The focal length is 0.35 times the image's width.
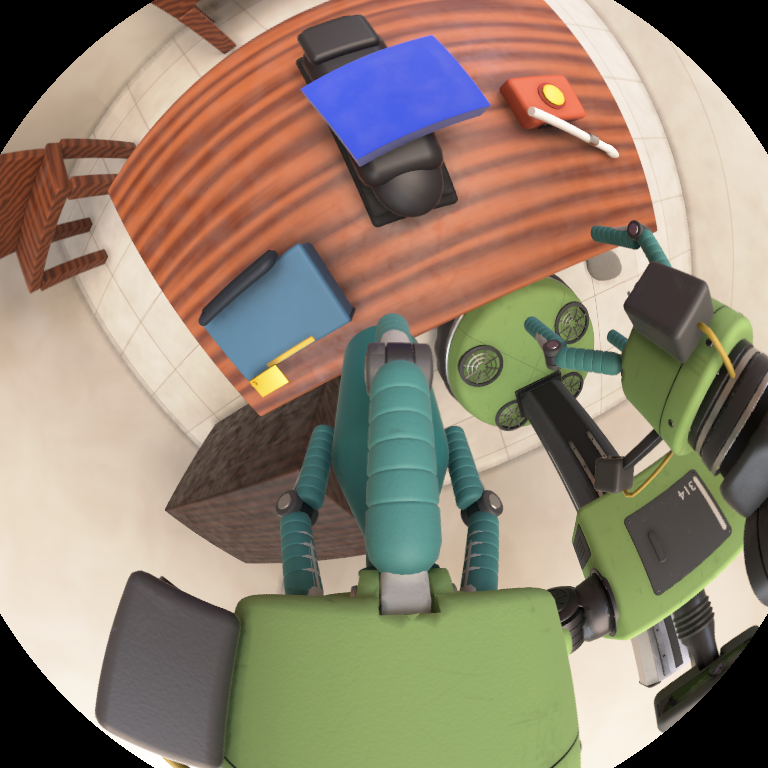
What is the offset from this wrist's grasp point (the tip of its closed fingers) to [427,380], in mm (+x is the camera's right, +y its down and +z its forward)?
(7, -16, -68)

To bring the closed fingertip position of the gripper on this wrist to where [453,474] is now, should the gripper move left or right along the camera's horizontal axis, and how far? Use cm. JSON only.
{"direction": "right", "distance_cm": 3.0}

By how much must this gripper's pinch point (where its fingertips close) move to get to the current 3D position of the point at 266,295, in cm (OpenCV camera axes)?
(-17.7, -14.6, 22.8)

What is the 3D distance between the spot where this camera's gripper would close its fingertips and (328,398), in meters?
0.677

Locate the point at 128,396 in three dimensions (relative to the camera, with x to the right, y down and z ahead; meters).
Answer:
(-1.345, 0.066, 0.966)

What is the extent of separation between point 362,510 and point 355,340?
0.380ft

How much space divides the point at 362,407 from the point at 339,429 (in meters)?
0.016

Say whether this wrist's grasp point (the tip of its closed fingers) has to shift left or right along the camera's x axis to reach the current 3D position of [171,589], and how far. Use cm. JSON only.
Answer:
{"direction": "left", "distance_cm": 3.9}

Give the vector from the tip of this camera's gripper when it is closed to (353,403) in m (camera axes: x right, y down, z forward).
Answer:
(-0.018, -0.006, 0.001)

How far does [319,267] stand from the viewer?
36.3 centimetres

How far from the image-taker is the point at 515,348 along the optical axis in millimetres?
709

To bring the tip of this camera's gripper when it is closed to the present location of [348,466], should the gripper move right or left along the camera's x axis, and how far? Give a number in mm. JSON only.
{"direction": "left", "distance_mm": 18}

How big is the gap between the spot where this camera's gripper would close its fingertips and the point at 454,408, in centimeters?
104.6

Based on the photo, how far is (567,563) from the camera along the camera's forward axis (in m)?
0.751

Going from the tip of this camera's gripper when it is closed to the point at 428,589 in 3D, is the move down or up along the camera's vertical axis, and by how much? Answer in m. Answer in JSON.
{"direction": "down", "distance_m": 0.018}

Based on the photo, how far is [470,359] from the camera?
735mm

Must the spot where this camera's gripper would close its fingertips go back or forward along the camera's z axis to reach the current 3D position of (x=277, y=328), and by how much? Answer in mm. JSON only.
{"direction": "forward", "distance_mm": 258}

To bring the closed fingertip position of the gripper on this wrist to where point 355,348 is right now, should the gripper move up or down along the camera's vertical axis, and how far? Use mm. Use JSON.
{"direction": "up", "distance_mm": 38}

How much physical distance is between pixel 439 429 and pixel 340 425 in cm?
4.7

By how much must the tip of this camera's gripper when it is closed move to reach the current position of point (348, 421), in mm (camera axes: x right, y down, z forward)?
(-20, 2, -7)
